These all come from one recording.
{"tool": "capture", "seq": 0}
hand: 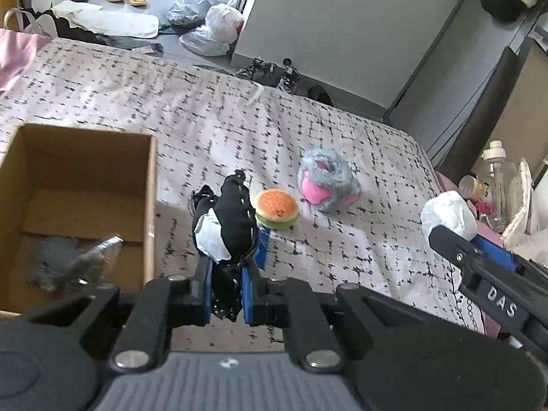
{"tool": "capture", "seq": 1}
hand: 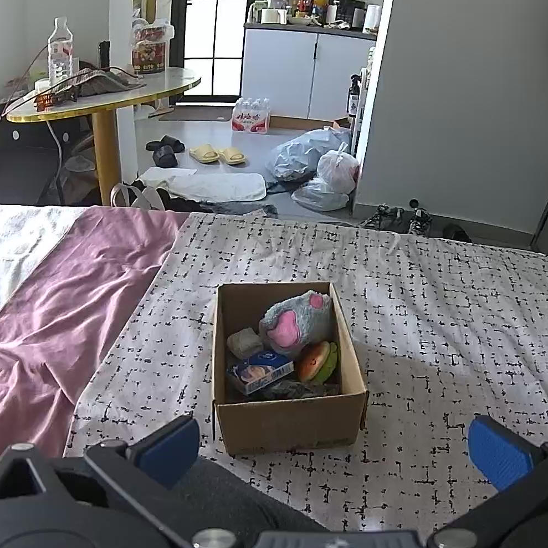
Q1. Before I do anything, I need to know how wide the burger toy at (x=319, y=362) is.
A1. 5.2 centimeters, roughly.

